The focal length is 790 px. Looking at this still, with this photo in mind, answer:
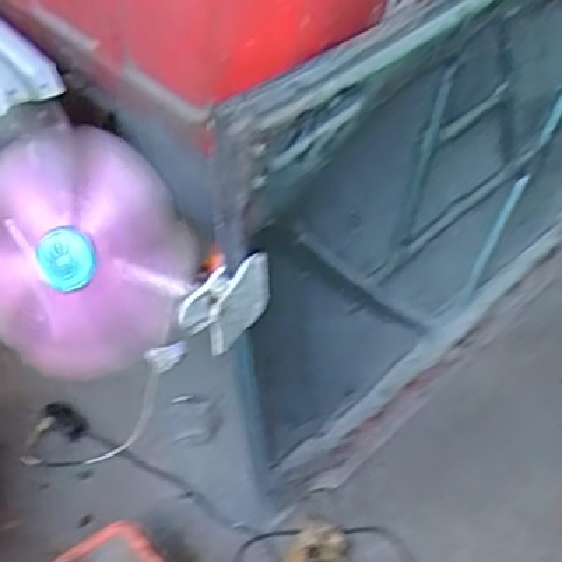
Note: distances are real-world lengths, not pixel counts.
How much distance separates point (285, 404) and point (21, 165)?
64.0 cm

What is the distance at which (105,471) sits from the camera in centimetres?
159.1

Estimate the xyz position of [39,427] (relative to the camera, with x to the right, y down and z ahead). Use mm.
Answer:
(-512, 310, 1621)

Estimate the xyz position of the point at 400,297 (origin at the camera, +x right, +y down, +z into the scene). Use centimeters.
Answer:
(23.8, 3.5, 160.0)

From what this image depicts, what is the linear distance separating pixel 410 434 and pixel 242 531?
436 millimetres

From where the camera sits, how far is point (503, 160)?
1702mm

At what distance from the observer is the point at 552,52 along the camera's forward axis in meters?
1.639

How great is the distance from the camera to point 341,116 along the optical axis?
114.6cm

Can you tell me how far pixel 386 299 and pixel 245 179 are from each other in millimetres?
637

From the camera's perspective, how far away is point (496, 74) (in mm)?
1516

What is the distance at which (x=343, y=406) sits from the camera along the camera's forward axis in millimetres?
1570

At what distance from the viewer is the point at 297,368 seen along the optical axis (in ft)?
4.762

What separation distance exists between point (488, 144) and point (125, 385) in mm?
879

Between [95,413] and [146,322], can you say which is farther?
[95,413]

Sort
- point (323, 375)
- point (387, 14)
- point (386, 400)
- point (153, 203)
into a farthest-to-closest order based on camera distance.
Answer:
1. point (386, 400)
2. point (323, 375)
3. point (387, 14)
4. point (153, 203)

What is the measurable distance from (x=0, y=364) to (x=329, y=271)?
0.803 metres

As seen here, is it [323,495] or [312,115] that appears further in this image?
[323,495]

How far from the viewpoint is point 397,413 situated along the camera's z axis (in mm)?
1696

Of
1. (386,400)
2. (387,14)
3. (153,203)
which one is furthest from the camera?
(386,400)

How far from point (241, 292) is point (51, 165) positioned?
1.078 feet

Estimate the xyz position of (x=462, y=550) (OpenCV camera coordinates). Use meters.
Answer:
(0.351, 0.524, 1.515)

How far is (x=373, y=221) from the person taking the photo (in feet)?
4.606
